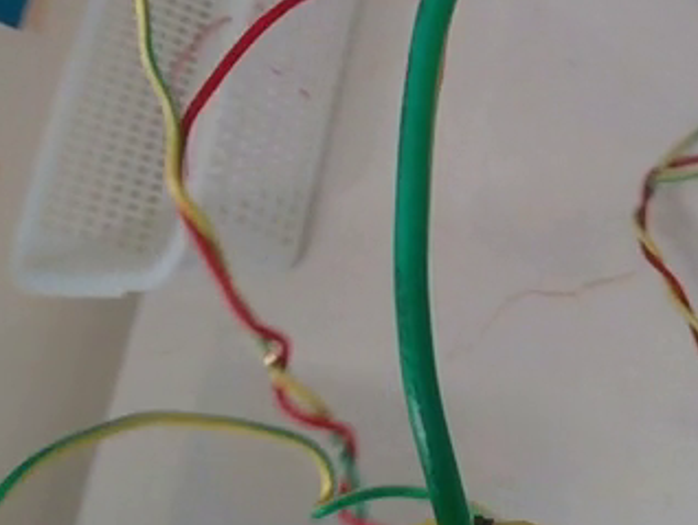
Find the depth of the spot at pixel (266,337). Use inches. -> The spot at pixel (266,337) sits about 22.6 inches away.
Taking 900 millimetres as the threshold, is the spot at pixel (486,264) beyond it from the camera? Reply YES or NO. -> NO.
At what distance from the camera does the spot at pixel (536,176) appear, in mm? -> 437 millimetres, roughly.
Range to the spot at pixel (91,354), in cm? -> It's 79.6 centimetres away.
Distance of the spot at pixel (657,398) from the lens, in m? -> 0.349 metres or so.
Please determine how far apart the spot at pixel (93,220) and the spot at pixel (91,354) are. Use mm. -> That's roughly 149 millimetres.
